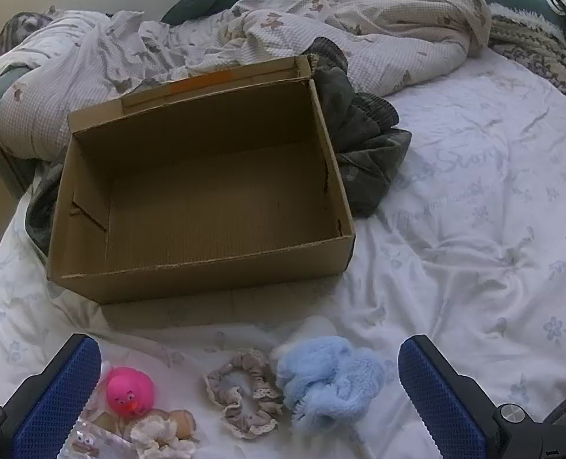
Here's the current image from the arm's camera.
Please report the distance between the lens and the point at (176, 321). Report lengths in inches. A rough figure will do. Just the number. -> 14
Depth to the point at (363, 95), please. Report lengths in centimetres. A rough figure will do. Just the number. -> 45
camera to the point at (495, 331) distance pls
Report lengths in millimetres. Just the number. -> 278
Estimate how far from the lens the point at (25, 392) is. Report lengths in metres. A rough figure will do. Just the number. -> 0.07
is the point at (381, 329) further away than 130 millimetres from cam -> yes
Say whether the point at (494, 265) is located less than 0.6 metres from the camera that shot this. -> yes
